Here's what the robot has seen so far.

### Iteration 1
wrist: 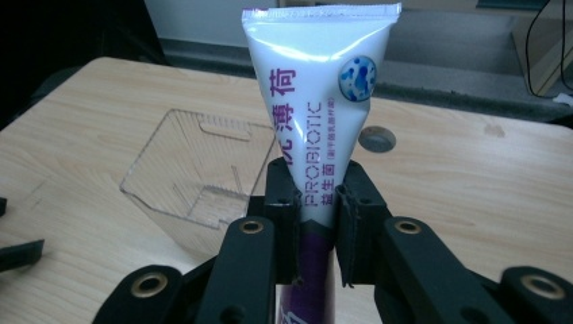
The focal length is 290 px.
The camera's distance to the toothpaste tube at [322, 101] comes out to 7.8 cm.
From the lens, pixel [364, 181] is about 8.5 cm away.
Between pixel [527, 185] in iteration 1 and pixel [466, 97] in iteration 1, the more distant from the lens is pixel [466, 97] in iteration 1.

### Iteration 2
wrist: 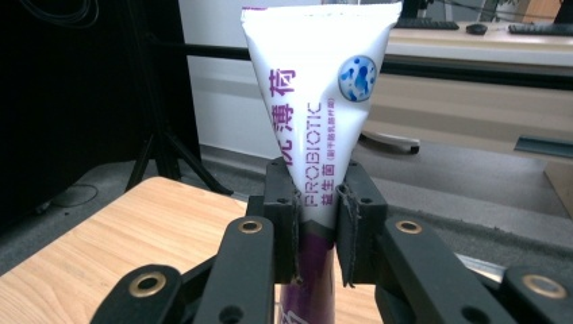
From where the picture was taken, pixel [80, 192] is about 144.8 cm away.
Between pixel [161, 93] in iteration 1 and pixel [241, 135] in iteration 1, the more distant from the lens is pixel [161, 93] in iteration 1.

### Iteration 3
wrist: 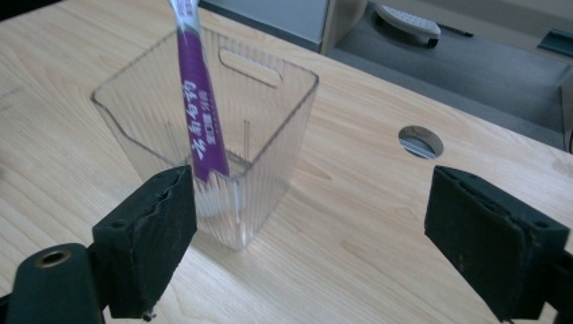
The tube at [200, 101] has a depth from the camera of 19.2 cm.
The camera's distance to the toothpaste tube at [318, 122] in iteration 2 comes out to 8.0 cm.
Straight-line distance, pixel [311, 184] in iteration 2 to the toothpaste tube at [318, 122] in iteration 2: 1.8 cm.
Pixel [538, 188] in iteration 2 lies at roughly 145.5 cm from the camera.
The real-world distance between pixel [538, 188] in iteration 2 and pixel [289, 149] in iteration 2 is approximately 186.8 cm.
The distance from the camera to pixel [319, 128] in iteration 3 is 31.9 cm.
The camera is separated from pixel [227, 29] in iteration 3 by 43.4 cm.
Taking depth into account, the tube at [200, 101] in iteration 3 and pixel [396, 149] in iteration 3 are 21.1 cm apart.
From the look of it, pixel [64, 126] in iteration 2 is 121.2 cm from the camera.
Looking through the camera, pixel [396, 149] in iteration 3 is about 31.0 cm away.
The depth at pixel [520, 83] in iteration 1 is 131.9 cm.
